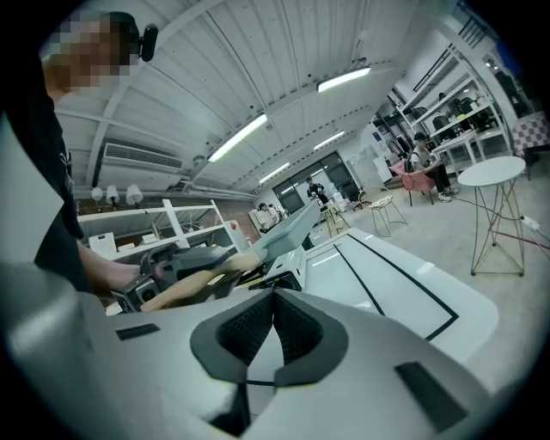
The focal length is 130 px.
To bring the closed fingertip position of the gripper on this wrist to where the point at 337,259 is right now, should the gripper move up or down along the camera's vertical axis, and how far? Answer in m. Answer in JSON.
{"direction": "down", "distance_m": 0.060}

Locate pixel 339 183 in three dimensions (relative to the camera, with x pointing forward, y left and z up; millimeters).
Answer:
(4253, -2269, 1451)

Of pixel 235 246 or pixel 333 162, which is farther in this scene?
pixel 333 162

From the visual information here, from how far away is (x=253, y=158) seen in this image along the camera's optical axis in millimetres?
3368

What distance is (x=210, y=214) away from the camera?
2.87 meters

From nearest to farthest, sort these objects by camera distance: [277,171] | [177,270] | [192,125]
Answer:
[177,270] < [192,125] < [277,171]

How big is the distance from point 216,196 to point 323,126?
3807 millimetres

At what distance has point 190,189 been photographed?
2484 millimetres

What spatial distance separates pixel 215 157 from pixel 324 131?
3.46 meters

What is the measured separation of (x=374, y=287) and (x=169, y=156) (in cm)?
254.4

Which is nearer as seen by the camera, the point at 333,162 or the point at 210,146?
the point at 210,146

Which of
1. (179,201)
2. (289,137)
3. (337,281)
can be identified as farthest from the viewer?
(289,137)

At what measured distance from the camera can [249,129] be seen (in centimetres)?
177.6

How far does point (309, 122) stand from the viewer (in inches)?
111.99

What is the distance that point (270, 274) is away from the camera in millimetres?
339

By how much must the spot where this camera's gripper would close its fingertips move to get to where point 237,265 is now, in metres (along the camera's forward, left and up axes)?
(0.058, 0.043, -0.002)

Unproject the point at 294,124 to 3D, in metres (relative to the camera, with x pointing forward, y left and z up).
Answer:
(2.683, -0.462, 2.425)

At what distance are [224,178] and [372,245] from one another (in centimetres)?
393.5

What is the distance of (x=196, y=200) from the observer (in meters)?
2.95

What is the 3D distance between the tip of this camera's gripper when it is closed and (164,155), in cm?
237.7

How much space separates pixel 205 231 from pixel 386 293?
220.8cm

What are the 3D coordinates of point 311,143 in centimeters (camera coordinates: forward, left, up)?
(373.3, -117.3, 262.6)

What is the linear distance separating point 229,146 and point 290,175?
2855 millimetres

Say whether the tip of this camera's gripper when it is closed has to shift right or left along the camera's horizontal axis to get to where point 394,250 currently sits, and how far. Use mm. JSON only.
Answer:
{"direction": "right", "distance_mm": 295}

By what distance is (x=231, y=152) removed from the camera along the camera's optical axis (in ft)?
8.64

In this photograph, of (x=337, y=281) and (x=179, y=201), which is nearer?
(x=337, y=281)

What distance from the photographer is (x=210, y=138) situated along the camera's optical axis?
1.96 metres
